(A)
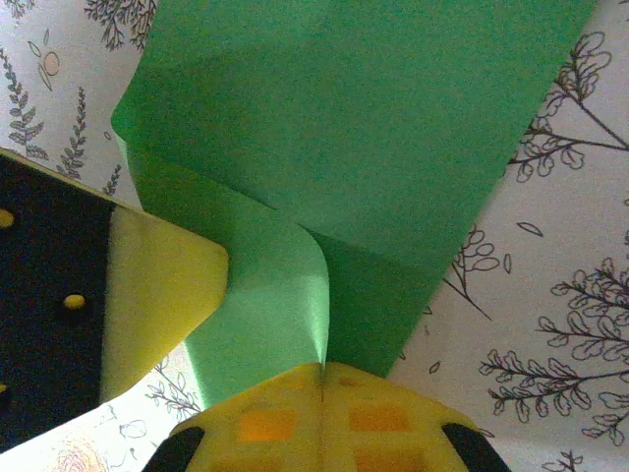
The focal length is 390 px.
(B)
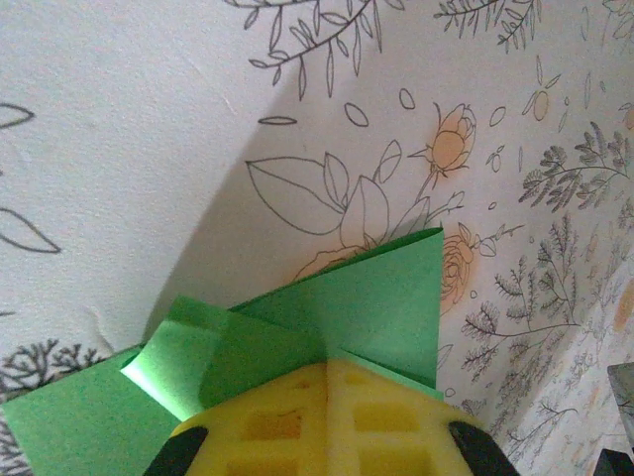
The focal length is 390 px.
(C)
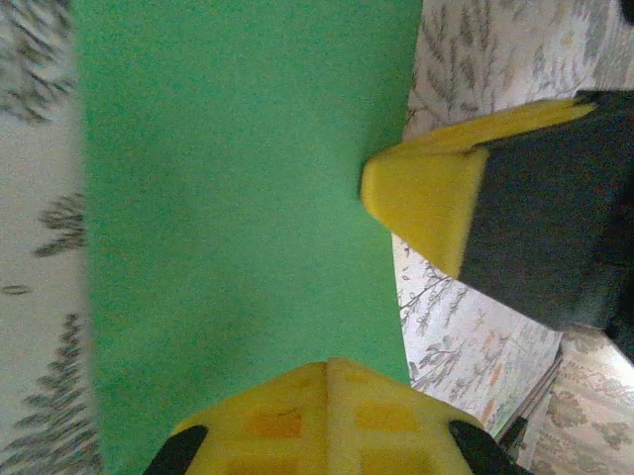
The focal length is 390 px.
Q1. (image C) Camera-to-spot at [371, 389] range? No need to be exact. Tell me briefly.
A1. Depth: 75 millimetres.

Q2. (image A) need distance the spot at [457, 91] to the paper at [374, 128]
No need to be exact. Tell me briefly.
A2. Somewhere around 18 millimetres.

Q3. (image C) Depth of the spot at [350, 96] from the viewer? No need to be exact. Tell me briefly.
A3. Approximately 108 millimetres.

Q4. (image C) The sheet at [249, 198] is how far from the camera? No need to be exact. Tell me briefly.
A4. 92 millimetres.

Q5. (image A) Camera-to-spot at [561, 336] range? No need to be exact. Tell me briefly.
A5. 75 millimetres from the camera.

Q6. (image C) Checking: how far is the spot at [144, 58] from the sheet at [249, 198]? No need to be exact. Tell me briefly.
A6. About 36 millimetres, straight-line.

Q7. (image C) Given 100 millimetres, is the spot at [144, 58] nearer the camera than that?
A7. yes

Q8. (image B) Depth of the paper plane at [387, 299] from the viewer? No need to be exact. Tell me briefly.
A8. Roughly 99 millimetres.

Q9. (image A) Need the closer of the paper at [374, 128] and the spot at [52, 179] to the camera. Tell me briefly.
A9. the spot at [52, 179]

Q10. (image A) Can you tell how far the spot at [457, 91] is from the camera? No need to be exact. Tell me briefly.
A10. About 78 millimetres from the camera.

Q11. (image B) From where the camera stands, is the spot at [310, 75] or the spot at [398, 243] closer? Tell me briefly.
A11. The spot at [310, 75] is closer.

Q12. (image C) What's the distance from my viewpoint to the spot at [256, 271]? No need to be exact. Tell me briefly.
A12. I'd say 100 millimetres.

